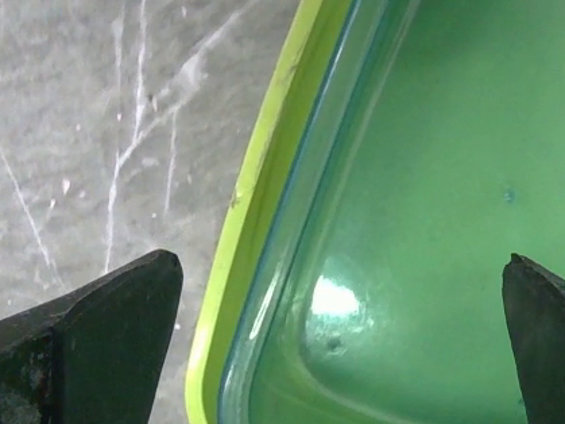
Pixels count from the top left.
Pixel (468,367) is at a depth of 35.4 cm.
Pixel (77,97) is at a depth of 33.0 cm.
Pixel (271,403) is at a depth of 31.4 cm.
